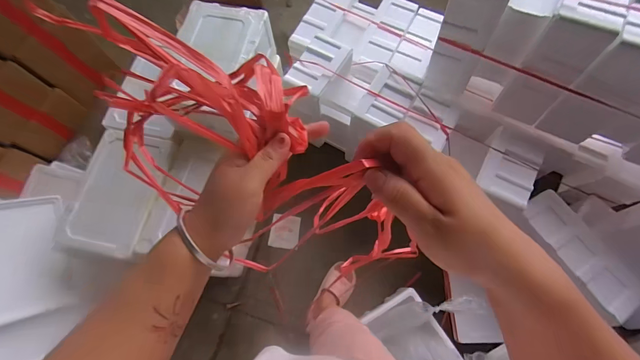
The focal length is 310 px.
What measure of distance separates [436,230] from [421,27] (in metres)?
1.317

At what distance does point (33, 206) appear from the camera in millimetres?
1103

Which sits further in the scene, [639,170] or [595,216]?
[595,216]

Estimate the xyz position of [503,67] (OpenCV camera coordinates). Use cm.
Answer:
(59.0, -36.1, 98.7)

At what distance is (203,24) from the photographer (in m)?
0.922

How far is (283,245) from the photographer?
1293 mm

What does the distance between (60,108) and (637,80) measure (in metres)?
2.031

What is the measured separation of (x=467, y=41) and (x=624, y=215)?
0.798 m

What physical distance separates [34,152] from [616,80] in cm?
206.5

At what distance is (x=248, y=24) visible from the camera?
93.0 centimetres

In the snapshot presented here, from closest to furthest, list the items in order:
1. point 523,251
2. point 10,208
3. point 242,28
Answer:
1. point 523,251
2. point 242,28
3. point 10,208

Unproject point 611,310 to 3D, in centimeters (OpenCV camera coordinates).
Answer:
(82.3, 36.8, 86.6)

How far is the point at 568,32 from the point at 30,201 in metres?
1.737

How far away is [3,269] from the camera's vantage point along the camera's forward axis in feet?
3.435

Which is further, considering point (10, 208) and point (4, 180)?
point (4, 180)

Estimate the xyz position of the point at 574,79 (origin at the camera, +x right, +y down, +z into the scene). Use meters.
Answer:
(0.730, -0.287, 0.880)

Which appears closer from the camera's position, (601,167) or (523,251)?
(523,251)

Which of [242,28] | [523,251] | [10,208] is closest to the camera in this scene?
[523,251]

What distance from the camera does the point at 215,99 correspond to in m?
0.221

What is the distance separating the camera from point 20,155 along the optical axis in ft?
4.162

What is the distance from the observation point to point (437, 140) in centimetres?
98.1

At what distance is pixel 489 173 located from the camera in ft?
3.060

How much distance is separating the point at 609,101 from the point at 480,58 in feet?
1.214
